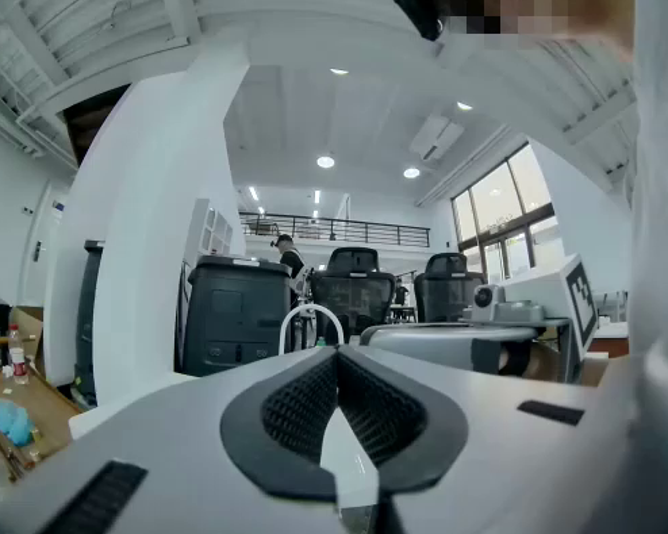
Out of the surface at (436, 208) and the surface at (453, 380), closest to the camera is the surface at (453, 380).
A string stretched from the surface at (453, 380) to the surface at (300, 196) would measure 6.81 meters.
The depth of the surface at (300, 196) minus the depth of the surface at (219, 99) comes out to 5.57 meters.
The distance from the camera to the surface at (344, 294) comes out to 1.15 meters.
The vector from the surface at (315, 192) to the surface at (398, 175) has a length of 2.74 meters.
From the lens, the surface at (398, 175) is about 5.97 meters away.
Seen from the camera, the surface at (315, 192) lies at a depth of 6.36 meters.
